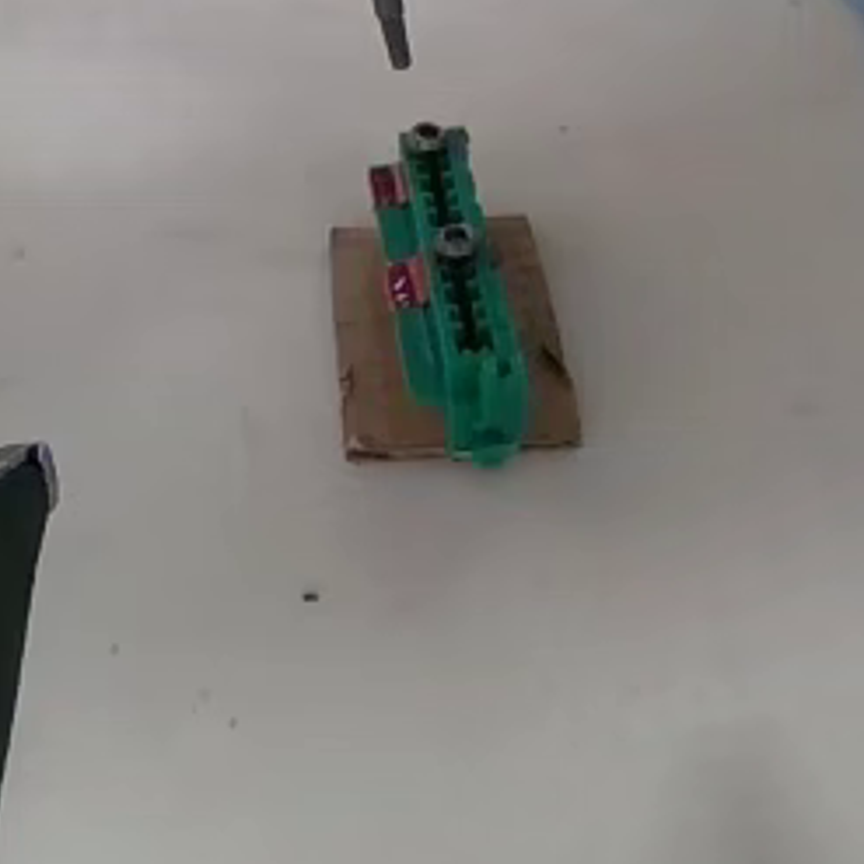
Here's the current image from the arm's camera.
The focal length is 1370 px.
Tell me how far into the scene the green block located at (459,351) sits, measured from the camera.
0.155 m.

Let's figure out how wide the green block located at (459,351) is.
0.014 m.

